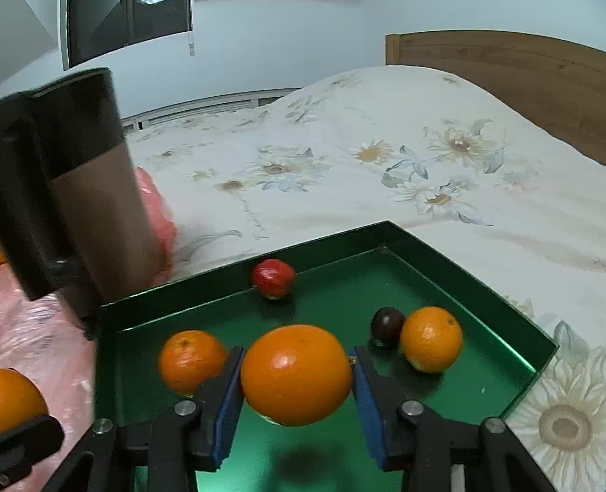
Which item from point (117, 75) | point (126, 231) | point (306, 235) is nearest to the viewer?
point (126, 231)

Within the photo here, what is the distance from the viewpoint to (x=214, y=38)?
4.766 ft

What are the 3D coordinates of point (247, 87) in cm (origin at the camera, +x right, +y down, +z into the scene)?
(-36.8, -108.7, 172.2)

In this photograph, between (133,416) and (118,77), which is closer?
(133,416)

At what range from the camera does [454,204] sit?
37.4cm

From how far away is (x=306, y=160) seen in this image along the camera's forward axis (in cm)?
56.2

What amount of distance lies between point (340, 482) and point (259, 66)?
206.5cm

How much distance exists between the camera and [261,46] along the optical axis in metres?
1.570

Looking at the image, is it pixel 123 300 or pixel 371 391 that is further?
pixel 123 300

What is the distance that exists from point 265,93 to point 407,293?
1.925 metres

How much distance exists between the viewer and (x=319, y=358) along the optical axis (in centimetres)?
9.1

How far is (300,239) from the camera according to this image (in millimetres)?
314

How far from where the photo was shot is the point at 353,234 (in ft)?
0.954

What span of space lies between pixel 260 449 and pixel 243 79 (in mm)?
2019

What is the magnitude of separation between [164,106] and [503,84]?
1890 millimetres

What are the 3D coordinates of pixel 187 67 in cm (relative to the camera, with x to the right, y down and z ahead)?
(-73.8, -119.6, 151.7)

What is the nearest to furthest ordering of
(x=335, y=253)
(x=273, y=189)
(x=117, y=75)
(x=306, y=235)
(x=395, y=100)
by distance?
(x=335, y=253) < (x=306, y=235) < (x=273, y=189) < (x=395, y=100) < (x=117, y=75)

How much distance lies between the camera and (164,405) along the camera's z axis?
6.11 inches

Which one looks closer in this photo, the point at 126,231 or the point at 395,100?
the point at 126,231

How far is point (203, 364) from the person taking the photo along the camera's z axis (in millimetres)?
150

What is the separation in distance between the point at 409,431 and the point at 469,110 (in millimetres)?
716

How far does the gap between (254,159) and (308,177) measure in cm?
16.7

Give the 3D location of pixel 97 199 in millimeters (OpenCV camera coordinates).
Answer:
(-169, -44, 193)
